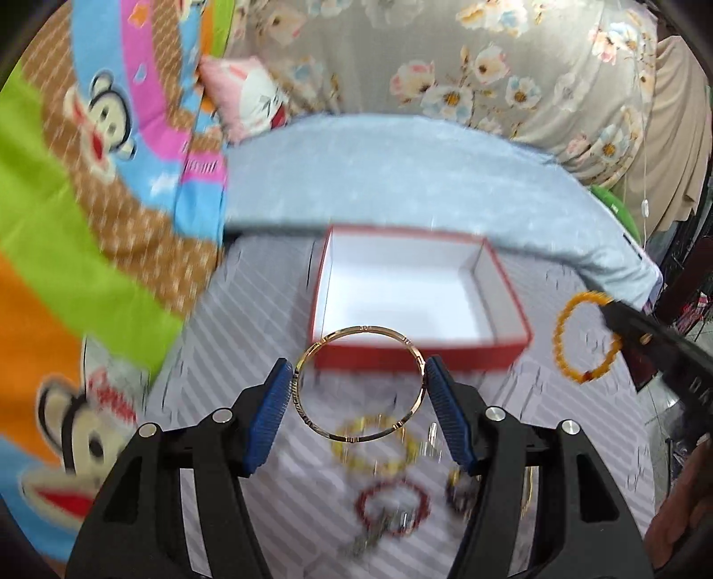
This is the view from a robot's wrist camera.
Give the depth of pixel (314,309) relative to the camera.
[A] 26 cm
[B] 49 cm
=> A
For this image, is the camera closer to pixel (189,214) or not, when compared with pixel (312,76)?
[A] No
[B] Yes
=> B
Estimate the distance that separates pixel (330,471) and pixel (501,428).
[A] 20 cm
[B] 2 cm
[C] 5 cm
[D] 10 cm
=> A
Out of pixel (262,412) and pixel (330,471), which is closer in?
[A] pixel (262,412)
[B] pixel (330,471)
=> A
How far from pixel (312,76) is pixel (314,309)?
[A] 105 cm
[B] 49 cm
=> A
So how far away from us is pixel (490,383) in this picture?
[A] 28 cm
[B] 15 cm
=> A
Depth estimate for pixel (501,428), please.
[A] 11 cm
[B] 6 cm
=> B
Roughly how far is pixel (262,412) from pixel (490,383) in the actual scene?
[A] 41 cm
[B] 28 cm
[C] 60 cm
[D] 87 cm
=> B
